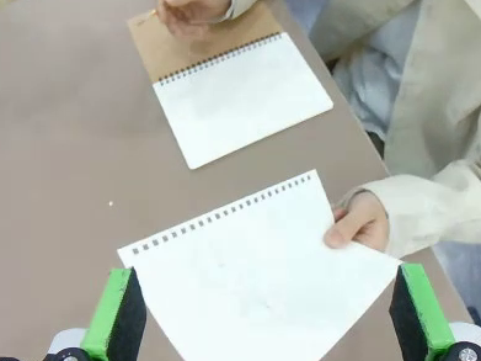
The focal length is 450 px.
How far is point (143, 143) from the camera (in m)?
0.56
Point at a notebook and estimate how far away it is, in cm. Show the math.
Location: (234, 86)
Edge pixels: (158, 96), (290, 38)
Span in the image = √((290 − 158)² + (96 − 38)²) = 144 px
Physical span ≈ 20.6 cm
Depth = focal length × physical span ÷ span in the image = 450 × 20.6 ÷ 144 = 64.4 cm
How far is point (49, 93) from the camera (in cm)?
57.0
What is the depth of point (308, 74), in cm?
61.5
